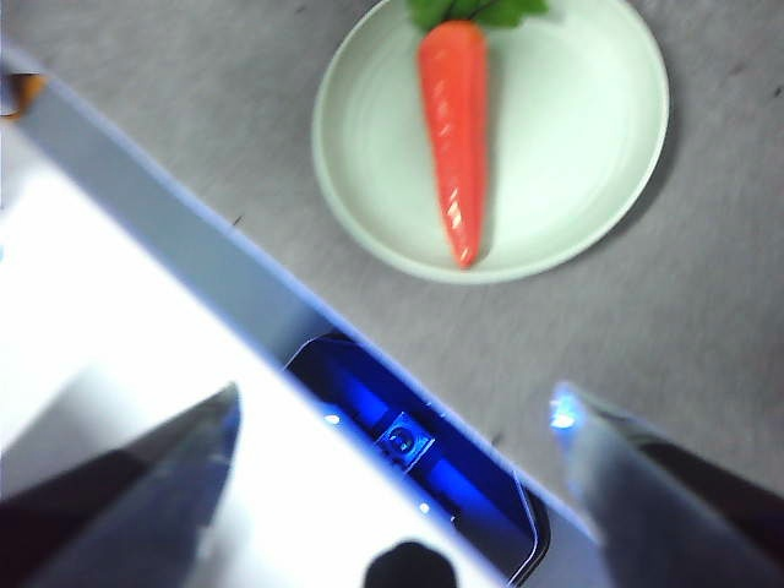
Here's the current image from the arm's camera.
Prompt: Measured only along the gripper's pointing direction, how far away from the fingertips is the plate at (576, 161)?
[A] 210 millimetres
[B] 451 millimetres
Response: A

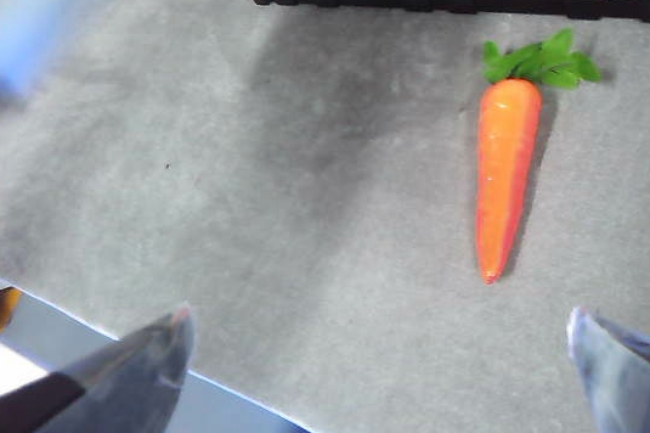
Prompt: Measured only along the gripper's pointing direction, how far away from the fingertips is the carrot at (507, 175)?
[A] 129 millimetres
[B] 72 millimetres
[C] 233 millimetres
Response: C

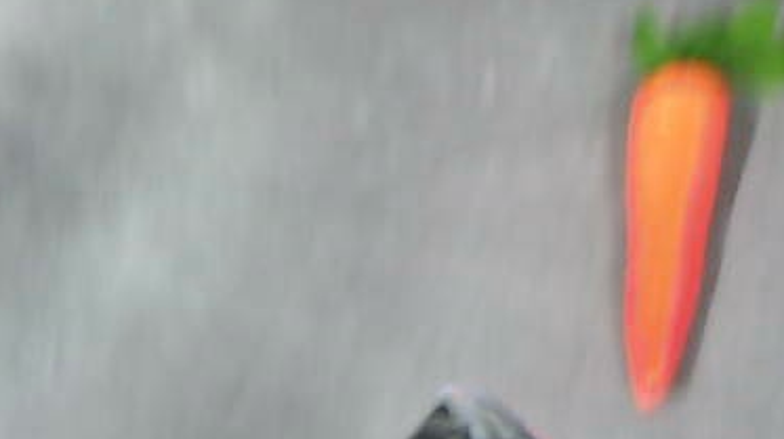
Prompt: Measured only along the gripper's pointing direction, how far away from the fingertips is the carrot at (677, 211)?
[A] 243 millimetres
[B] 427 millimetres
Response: A

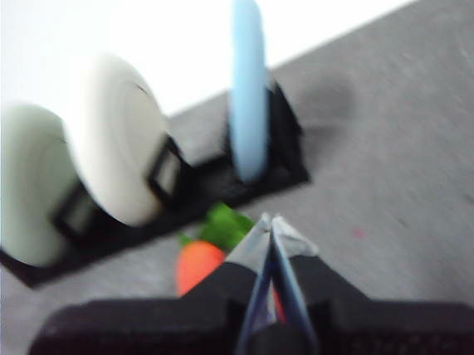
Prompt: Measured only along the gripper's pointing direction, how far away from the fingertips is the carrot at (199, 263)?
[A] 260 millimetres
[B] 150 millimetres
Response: B

